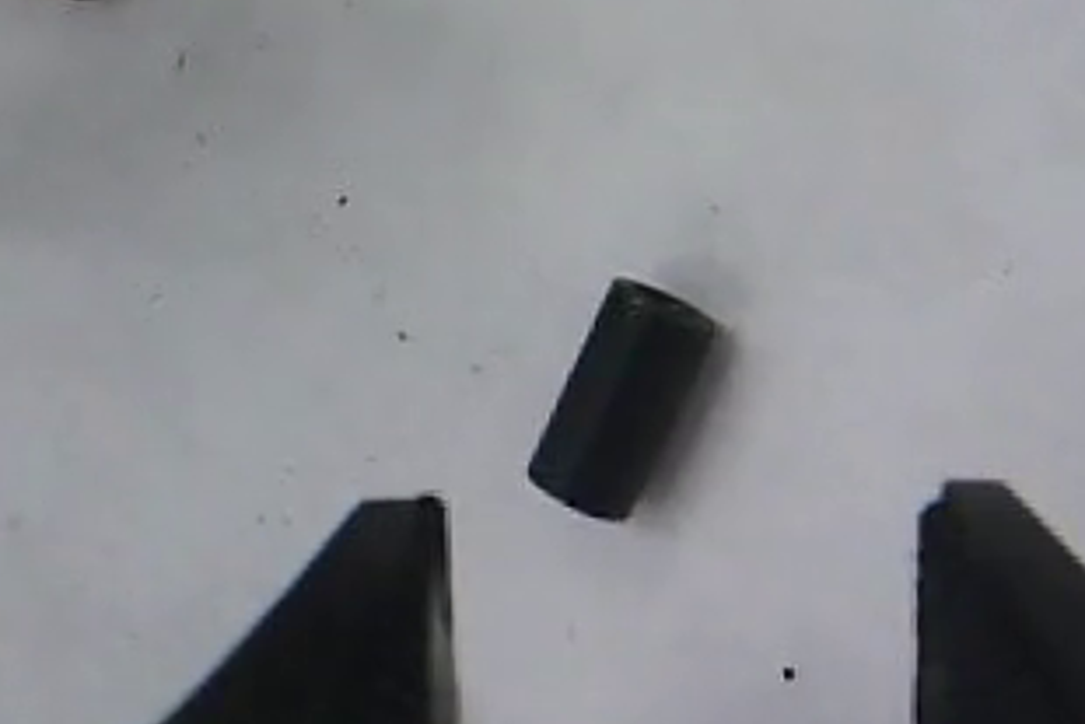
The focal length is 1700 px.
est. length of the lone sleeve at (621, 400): 0.036 m
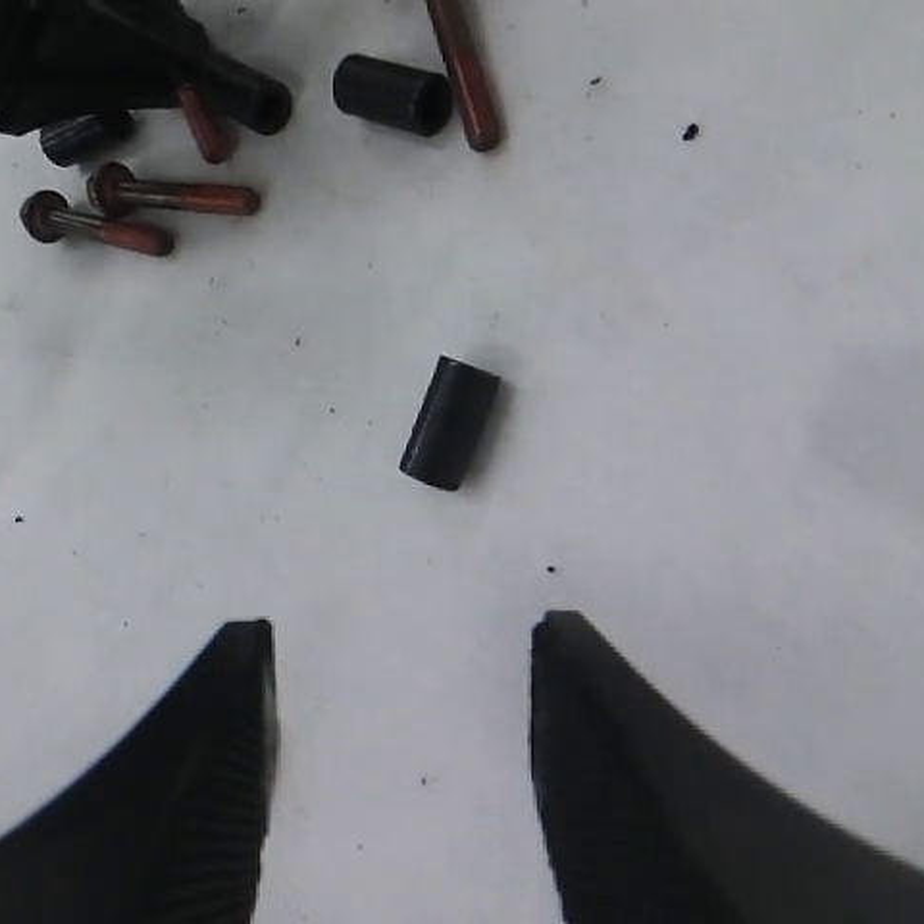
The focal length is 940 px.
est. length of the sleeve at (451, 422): 0.034 m
